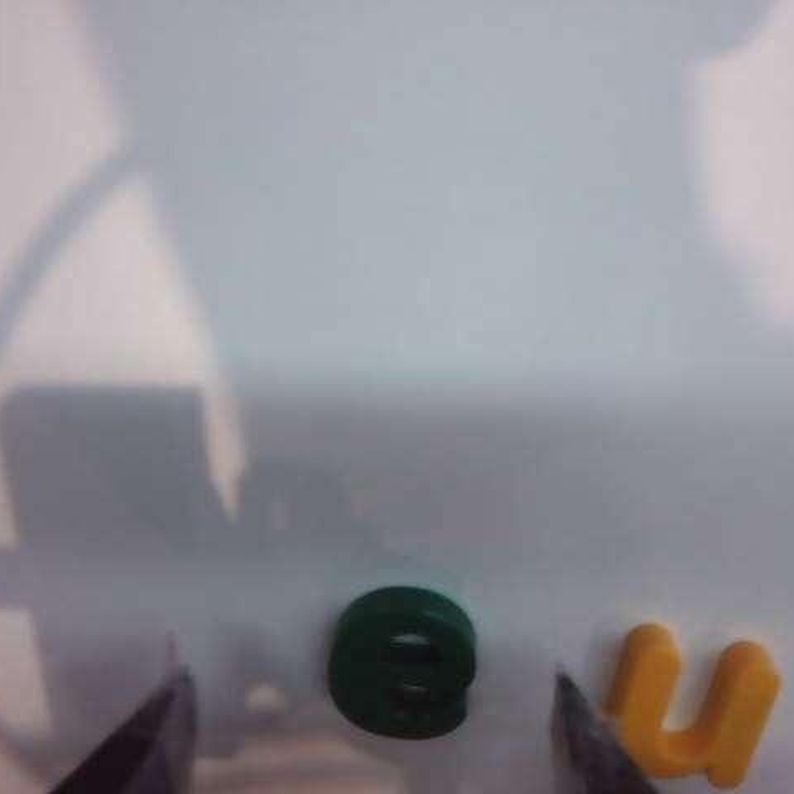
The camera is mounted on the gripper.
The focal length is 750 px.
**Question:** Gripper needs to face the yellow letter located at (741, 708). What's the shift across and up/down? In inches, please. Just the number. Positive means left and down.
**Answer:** -2.1, +0.7

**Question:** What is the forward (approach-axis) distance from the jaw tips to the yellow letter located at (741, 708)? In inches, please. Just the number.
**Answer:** 0.5

